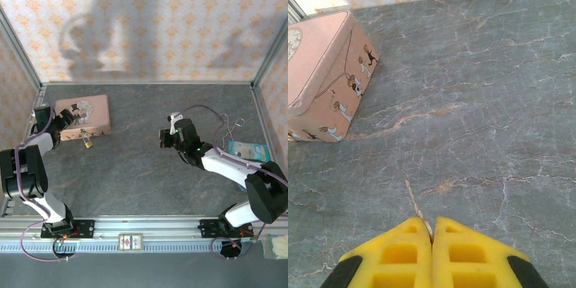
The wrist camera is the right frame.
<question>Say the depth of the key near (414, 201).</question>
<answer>about 24.4 centimetres</answer>
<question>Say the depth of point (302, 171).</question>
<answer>about 33.1 centimetres</answer>
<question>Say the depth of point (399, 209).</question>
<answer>about 25.1 centimetres</answer>
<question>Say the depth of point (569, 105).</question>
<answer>about 24.2 centimetres</answer>
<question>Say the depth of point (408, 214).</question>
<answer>about 24.6 centimetres</answer>
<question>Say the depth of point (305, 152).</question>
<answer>about 35.0 centimetres</answer>
